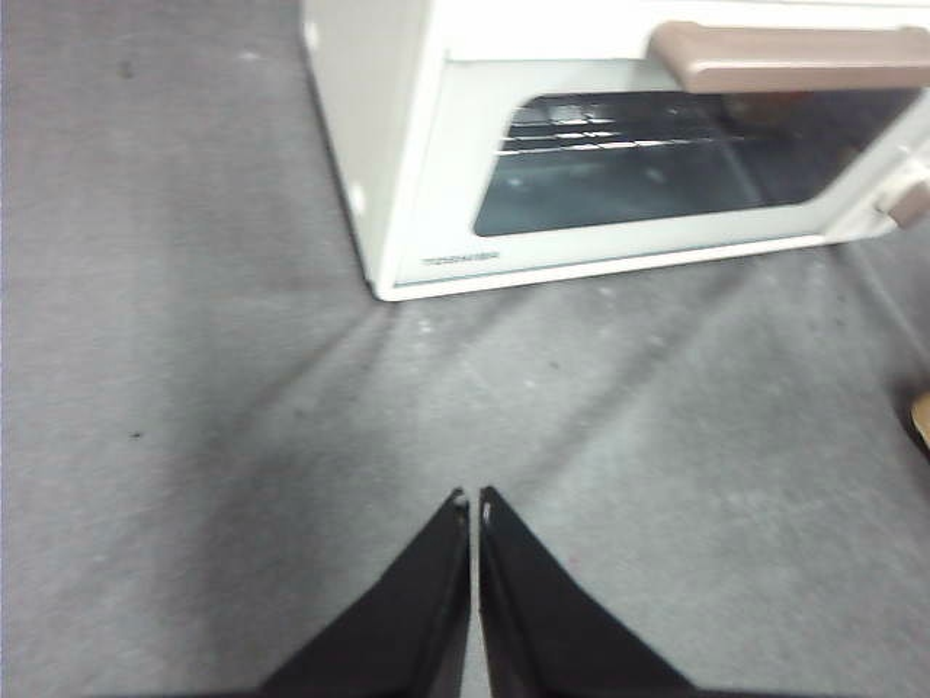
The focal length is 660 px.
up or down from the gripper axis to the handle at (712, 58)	Up.
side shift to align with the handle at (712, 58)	0.080 m to the right.
